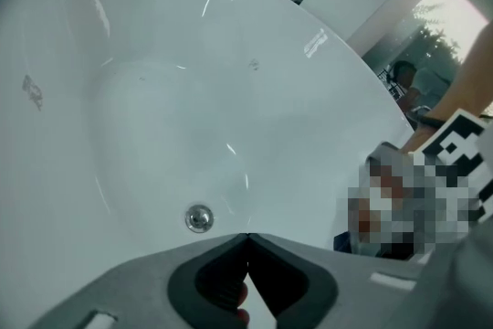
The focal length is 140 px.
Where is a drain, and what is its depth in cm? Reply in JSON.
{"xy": [199, 217], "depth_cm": 32.3}
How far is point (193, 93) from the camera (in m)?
0.41
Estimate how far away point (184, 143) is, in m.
0.36
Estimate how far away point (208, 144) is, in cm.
38.6
